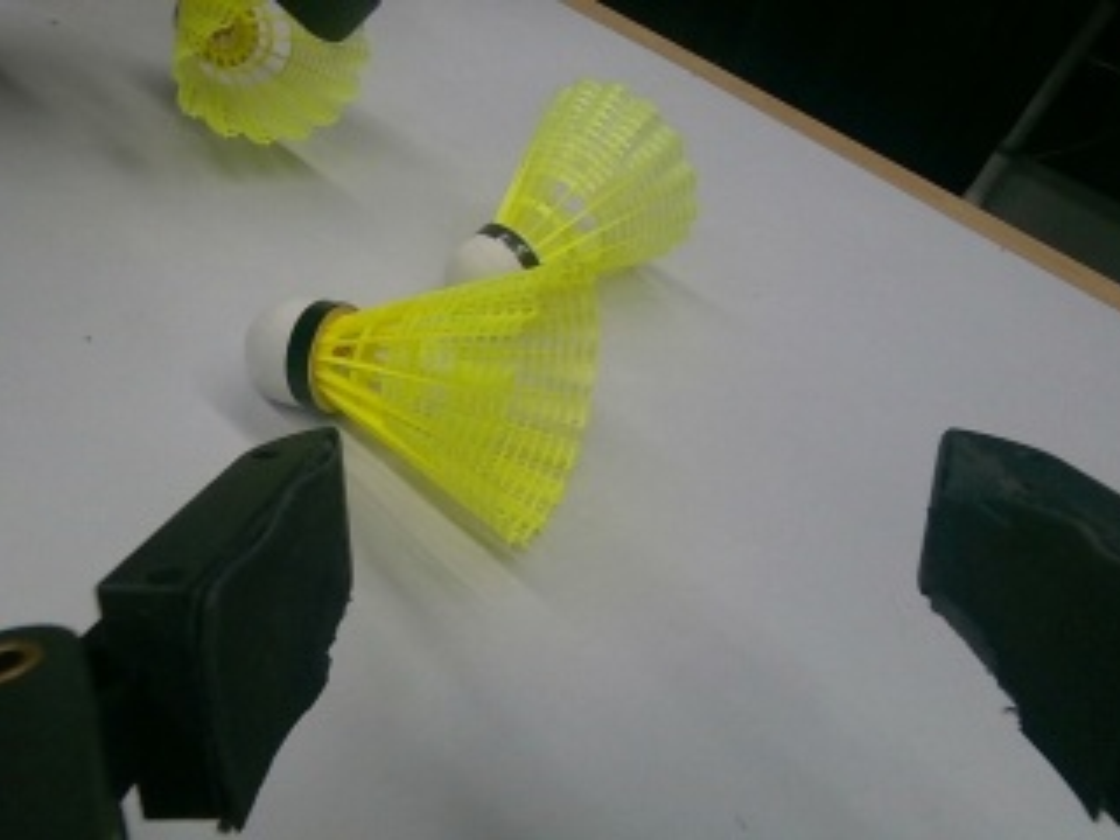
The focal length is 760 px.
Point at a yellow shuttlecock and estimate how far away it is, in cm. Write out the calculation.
Location: (600, 208)
Endpoints: (519, 173), (655, 258)
Apparent size = sqrt((655 - 519)^2 + (258 - 173)^2) = 160 px
Real size: about 5.2 cm
Distance = focal length * real size / apparent size = 760 * 5.2 / 160 = 24.7 cm
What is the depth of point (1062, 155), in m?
1.44
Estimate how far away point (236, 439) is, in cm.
17.8
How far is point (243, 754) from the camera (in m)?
0.07
